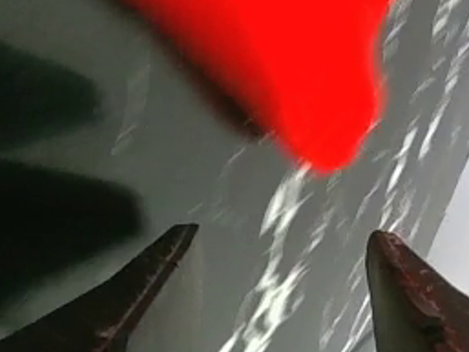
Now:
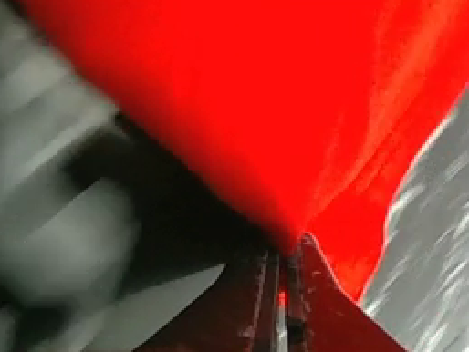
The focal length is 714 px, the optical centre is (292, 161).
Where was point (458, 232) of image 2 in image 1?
[385, 185]
